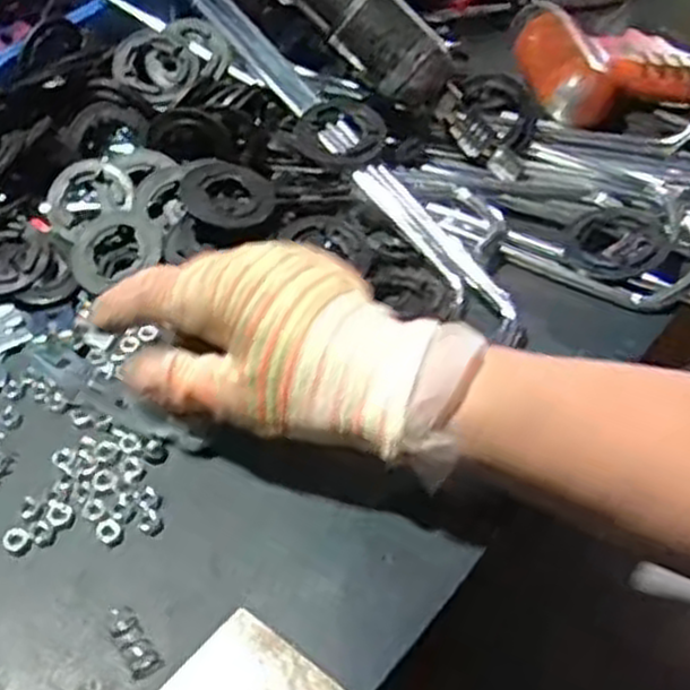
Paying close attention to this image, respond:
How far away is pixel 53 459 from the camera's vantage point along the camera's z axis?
0.366m

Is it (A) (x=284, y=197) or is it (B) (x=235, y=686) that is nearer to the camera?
(B) (x=235, y=686)

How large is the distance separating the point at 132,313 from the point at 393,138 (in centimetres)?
22.1

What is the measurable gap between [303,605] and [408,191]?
0.242m

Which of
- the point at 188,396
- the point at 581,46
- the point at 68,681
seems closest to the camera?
the point at 68,681

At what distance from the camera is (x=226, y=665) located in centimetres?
31.2

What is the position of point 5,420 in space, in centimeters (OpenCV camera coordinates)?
(-15.5, 3.4, 38.0)

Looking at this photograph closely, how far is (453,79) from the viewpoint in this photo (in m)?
0.483

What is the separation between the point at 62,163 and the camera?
1.524ft

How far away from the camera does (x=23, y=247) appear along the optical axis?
1.430 ft

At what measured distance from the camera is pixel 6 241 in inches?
17.23

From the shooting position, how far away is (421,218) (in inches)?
18.42

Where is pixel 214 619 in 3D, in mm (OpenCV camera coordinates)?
(-50, 103, 327)

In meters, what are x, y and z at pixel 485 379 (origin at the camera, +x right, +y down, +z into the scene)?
(0.048, 0.012, 0.326)

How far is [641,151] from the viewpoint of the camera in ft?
1.700

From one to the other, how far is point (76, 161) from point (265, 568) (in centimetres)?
25.6

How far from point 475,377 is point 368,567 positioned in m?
0.086

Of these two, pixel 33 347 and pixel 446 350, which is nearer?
pixel 446 350

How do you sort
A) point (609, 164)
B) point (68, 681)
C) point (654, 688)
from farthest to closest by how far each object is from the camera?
point (654, 688), point (609, 164), point (68, 681)

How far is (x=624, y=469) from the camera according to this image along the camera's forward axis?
32.9 centimetres

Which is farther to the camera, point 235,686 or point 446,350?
point 446,350

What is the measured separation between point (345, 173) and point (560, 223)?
11.6 centimetres

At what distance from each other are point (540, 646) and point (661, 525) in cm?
41.7
